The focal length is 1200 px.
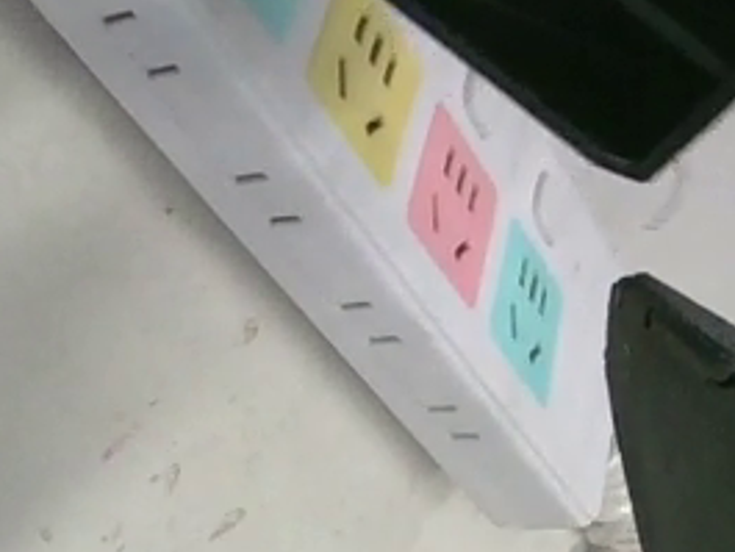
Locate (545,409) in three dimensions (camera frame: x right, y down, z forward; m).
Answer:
(0.043, 0.032, 0.297)

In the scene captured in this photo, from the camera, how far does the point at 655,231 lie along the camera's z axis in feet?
1.39

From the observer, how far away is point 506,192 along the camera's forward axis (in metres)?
0.28

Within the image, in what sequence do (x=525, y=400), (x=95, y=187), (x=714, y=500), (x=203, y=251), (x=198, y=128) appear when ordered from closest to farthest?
(x=714, y=500) < (x=198, y=128) < (x=95, y=187) < (x=203, y=251) < (x=525, y=400)

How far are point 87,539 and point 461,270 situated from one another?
0.10 metres

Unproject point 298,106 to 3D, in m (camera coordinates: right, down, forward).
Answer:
(-0.013, -0.030, 0.214)

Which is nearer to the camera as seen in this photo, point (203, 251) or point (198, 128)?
point (198, 128)

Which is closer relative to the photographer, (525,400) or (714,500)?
(714,500)

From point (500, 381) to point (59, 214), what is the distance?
10.6 cm

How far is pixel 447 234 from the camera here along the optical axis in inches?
10.18

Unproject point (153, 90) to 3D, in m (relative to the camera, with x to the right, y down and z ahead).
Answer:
(-0.037, -0.032, 0.205)

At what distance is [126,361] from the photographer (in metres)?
0.25

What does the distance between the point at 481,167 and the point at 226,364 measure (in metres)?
0.07

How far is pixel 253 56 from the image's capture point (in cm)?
20.3

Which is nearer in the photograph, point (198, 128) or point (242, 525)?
point (198, 128)

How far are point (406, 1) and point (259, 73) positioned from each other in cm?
5.1

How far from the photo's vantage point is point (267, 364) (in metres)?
0.28

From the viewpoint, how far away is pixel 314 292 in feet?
0.82

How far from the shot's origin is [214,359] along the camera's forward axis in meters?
0.27

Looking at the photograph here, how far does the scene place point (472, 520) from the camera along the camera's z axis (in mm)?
363

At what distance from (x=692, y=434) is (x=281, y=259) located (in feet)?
0.44

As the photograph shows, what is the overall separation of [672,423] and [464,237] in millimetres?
144

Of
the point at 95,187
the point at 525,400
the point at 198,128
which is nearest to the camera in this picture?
the point at 198,128
